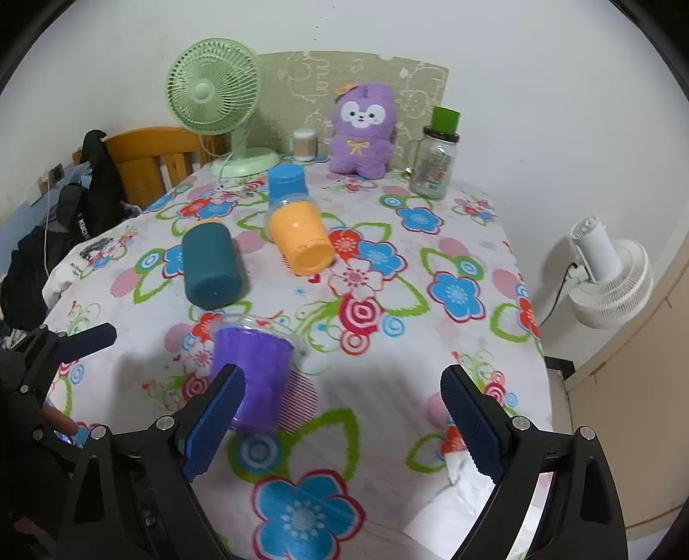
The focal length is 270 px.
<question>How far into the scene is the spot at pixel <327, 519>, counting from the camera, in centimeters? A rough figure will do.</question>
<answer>15 cm</answer>
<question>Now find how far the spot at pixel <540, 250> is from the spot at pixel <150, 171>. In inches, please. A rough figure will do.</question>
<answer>51 in</answer>
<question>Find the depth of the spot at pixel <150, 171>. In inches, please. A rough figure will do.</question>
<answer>27 in</answer>
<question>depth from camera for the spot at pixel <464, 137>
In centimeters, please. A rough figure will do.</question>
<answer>49 cm</answer>
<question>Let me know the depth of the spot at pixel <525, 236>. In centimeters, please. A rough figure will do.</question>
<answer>61 cm</answer>
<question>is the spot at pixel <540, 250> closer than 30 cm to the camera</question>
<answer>no</answer>
